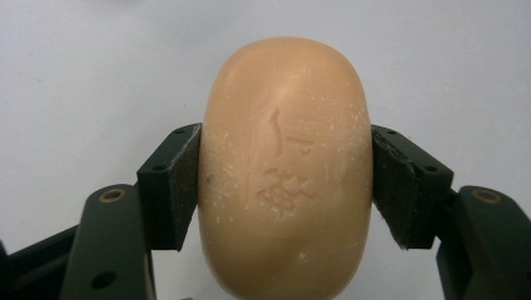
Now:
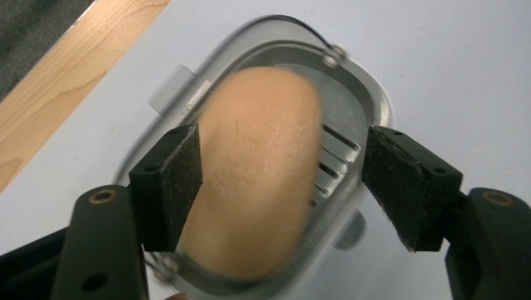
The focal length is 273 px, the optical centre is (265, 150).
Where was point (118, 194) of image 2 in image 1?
on the gripper
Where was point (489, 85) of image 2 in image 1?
out of view
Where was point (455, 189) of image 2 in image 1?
on the gripper
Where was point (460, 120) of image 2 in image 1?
out of view
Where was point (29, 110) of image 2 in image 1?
out of view
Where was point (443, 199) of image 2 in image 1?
on the gripper
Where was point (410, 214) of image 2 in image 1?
on the gripper
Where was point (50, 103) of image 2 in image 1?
out of view
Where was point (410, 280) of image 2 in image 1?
out of view
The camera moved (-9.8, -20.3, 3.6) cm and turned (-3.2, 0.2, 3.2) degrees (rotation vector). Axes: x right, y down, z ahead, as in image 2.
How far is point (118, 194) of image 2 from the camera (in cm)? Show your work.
Same point in image 1: it moves with the camera, so can't triangulate
Estimated depth ≈ 7.2 cm
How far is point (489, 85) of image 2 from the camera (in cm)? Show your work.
Same point in image 1: out of view, so can't triangulate
Estimated depth ≈ 17.1 cm
